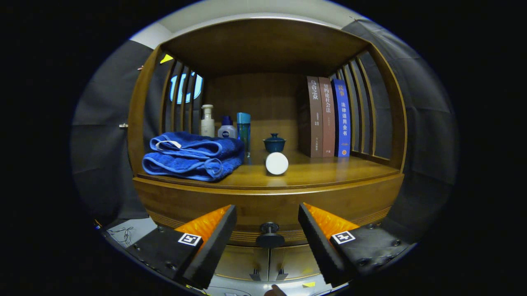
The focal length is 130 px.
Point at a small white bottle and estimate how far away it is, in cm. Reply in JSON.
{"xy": [227, 128], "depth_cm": 39.8}
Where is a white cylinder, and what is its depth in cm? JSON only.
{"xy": [276, 163], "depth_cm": 21.1}
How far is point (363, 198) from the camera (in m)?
0.159
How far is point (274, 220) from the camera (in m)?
0.161
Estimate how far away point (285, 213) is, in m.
0.160
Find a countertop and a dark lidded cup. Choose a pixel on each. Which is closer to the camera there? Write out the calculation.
Countertop: pixel (321, 172), depth: about 21.9 cm
Dark lidded cup: pixel (274, 142), depth: about 39.2 cm
Depths: 21.9 < 39.2
Closer: countertop
